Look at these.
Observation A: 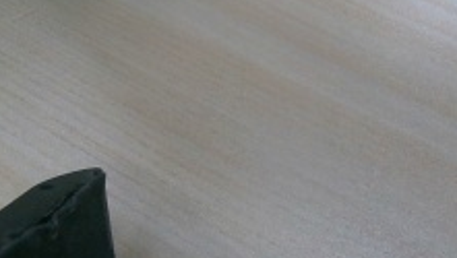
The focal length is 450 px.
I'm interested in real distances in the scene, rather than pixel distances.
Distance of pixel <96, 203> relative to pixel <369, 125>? ~6.8 centimetres.
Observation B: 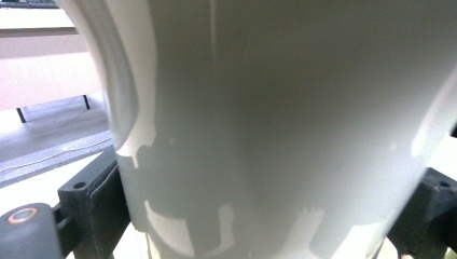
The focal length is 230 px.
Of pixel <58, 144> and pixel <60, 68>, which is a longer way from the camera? Pixel <58, 144>.
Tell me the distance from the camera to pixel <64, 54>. ~121.0 centimetres.
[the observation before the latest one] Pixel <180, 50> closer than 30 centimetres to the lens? Yes.
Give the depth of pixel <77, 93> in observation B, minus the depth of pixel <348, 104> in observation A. 122.4 centimetres.
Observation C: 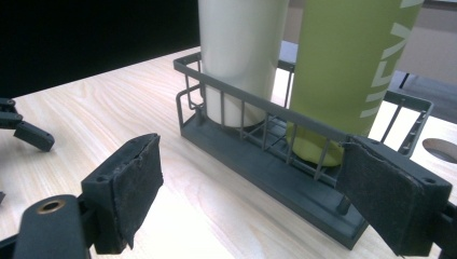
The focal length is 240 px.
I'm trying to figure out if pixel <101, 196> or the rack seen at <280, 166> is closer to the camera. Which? Pixel <101, 196>.
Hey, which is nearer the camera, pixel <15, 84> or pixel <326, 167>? Pixel <326, 167>.
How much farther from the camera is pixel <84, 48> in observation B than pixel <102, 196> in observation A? 116.9 centimetres.
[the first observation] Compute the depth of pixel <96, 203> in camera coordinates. ~7.9 centimetres.
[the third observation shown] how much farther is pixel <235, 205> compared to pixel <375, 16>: ~9.9 centimetres.
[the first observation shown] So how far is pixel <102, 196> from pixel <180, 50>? ~6.0 centimetres.
